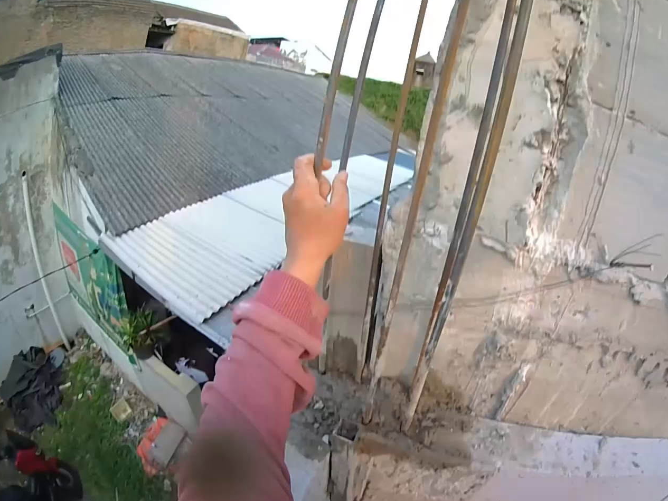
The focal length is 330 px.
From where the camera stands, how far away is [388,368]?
1.742 ft

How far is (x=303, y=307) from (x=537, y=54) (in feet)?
1.260

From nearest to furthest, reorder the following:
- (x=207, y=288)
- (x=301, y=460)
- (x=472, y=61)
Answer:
(x=472, y=61) → (x=301, y=460) → (x=207, y=288)

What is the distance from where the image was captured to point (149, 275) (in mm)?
2085

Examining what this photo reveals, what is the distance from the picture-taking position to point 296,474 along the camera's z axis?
0.376m

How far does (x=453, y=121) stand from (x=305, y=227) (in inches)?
8.47

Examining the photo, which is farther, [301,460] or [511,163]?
[301,460]

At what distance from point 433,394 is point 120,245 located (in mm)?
2723

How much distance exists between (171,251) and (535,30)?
9.088 feet

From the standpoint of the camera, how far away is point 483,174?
0.815ft

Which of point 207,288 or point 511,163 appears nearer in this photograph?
point 511,163

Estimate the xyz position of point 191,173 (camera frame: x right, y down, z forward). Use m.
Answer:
(-1.776, -0.891, 3.606)

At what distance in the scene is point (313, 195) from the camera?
0.337 metres

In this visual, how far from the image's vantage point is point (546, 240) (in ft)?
1.129

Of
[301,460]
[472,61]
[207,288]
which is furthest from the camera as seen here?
[207,288]

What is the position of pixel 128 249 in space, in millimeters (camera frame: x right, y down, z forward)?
(-1729, 3, 2299)

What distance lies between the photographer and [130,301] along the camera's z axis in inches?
114.17

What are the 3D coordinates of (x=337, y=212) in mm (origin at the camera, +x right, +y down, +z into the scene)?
(3, -41, 347)

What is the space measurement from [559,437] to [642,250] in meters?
0.363

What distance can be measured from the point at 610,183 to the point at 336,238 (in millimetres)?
340

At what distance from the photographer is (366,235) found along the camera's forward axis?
19.13 inches

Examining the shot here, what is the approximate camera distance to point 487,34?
0.950 ft
